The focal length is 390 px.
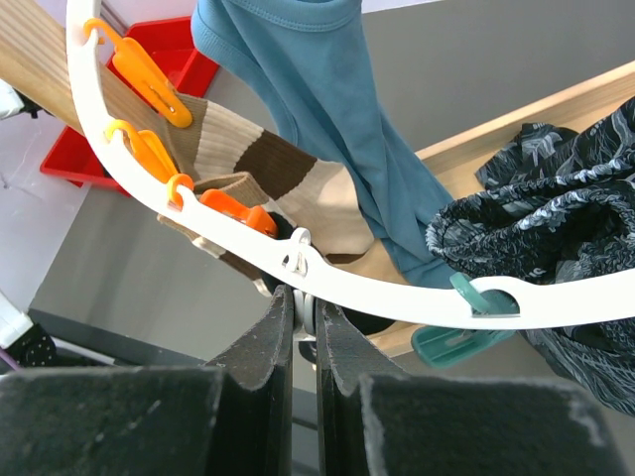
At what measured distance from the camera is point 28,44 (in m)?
0.18

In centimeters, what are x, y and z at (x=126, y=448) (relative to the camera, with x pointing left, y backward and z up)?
(1.5, -3.1, -1.6)

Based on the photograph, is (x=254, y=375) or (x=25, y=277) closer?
(x=254, y=375)

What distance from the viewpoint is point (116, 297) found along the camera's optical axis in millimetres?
704

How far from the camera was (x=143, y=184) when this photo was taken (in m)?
0.17

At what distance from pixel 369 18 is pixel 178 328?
2.209 ft

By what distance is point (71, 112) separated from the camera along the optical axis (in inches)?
7.71

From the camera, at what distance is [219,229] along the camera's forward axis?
0.14m

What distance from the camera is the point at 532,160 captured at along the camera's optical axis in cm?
44.8

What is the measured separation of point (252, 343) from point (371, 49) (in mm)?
737

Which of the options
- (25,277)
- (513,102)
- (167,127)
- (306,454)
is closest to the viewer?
(167,127)

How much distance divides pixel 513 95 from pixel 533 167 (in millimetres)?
182

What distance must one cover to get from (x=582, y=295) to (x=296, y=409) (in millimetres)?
84

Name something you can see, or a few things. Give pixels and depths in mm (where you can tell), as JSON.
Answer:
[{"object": "blue garment", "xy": [327, 99], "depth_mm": 311}, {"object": "dark patterned cloth", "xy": [556, 198]}, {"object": "brown-and-cream banded sock", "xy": [268, 165], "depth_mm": 266}]

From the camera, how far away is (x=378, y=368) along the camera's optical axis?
2.97 inches

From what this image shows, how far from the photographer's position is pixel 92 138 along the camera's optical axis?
18.2cm

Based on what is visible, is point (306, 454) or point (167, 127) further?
point (306, 454)

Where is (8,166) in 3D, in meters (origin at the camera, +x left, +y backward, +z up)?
(0.637, -0.792, 0.155)
